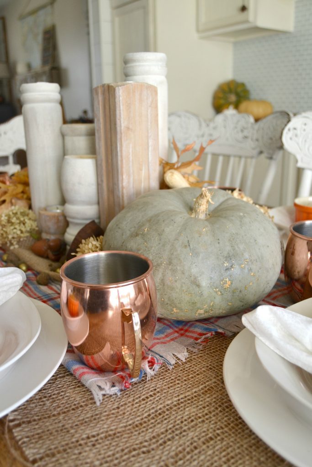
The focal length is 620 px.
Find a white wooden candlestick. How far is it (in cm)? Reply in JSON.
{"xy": [43, 142], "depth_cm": 100.6}
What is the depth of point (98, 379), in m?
0.613
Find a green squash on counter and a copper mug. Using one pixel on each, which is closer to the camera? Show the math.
Green squash on counter: pixel (201, 249), depth ~ 68.9 cm
Copper mug: pixel (109, 308), depth ~ 58.9 cm
Compare the depths: 58.9 < 68.9
Closer: copper mug
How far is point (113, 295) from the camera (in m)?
0.589
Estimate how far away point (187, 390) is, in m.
0.609
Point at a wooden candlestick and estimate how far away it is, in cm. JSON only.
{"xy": [125, 144], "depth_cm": 86.2}
